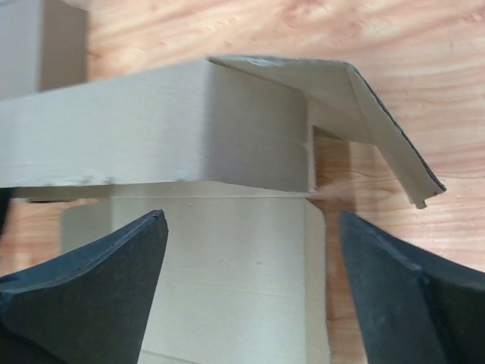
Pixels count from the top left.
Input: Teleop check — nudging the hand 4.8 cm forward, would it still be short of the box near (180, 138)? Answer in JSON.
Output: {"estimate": false}
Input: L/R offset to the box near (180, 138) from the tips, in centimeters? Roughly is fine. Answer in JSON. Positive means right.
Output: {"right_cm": -3}
